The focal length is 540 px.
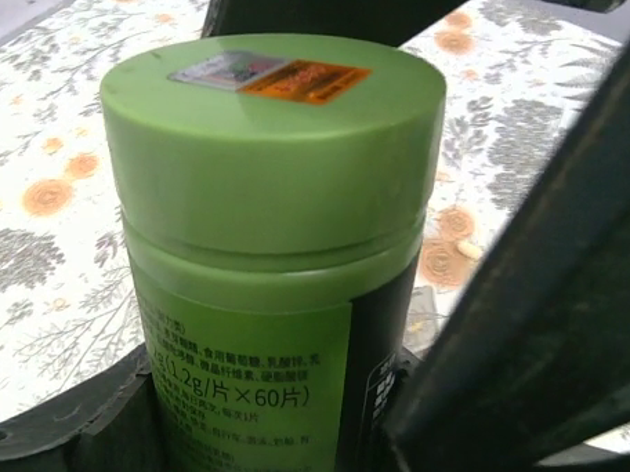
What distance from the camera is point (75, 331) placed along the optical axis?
355mm

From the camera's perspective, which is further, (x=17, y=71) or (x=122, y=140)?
(x=17, y=71)

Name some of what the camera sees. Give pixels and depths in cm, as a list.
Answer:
- green bottle (265, 283): 7.0 cm

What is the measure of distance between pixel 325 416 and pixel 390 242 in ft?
0.105

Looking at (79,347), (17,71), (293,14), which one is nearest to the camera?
(293,14)

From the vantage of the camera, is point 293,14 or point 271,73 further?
point 293,14

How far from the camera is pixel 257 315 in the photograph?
7.3 centimetres

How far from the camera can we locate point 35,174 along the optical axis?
43.2 centimetres

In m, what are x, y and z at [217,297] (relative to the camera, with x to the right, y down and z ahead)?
(-0.013, 0.008, 0.072)

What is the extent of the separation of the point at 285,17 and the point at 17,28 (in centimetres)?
54.9

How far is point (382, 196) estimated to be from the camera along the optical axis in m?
0.069

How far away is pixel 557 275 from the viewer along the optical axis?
0.040 meters

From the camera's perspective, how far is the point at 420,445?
2.08 inches

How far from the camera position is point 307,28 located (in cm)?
11.8

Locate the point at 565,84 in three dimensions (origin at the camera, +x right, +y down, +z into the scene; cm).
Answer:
(24.8, -14.9, 55.8)

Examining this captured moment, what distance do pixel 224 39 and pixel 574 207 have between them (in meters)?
0.073

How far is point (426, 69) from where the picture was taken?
0.271ft

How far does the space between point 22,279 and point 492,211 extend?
368 mm
